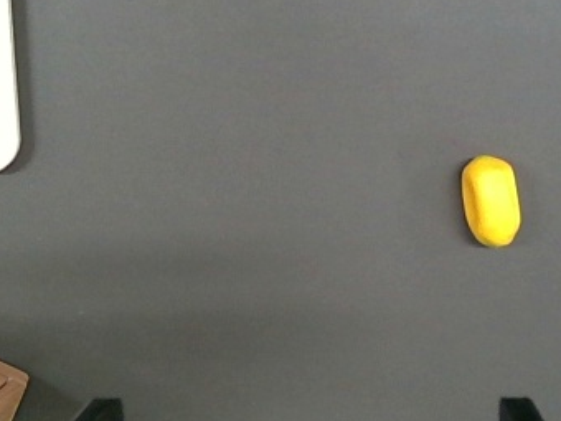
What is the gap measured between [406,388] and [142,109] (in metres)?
0.365

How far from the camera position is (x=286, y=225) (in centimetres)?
59.5

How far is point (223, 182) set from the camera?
0.591 m

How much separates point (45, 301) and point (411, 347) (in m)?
0.354

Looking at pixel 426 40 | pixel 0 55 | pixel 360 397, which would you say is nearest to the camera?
pixel 426 40

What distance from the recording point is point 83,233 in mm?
616

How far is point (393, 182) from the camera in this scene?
57.6 cm

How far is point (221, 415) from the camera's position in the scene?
25.36 inches

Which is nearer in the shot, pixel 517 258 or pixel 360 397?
pixel 517 258

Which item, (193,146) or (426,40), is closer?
(426,40)

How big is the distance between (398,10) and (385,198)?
168mm

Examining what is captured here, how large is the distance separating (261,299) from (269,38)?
0.794ft

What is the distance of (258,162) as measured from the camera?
23.00 inches

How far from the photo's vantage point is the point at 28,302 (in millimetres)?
637

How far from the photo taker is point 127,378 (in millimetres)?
645

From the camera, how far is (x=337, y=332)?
0.613 metres

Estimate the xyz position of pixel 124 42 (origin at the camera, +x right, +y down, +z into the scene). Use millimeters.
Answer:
(-136, -149, 572)

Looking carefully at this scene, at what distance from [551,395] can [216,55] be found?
0.456 meters

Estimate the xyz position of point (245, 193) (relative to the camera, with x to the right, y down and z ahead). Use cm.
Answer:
(-3.1, -1.5, 59.2)

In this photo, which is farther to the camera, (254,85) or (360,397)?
(360,397)

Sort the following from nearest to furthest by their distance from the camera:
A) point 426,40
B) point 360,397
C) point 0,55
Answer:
point 426,40 < point 0,55 < point 360,397

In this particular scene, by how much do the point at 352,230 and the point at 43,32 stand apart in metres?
0.327

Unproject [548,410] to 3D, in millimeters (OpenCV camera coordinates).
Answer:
(266, 199, 611)
